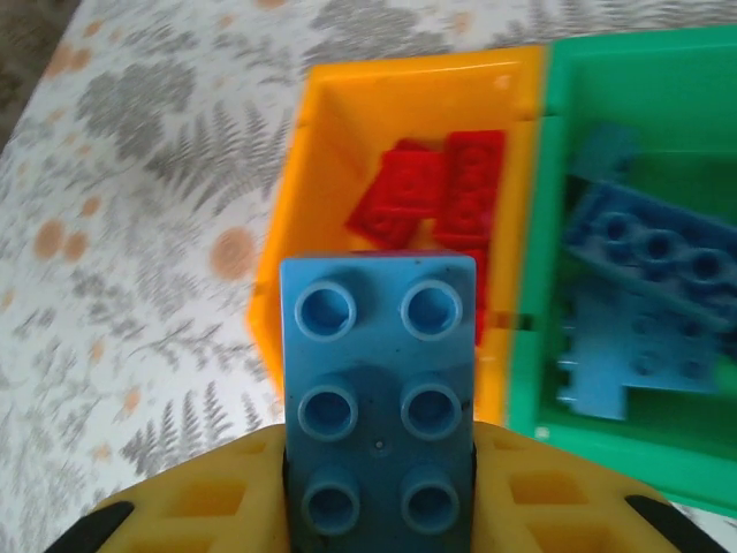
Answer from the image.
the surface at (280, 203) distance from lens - 22cm
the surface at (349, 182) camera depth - 27cm
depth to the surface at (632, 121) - 22cm
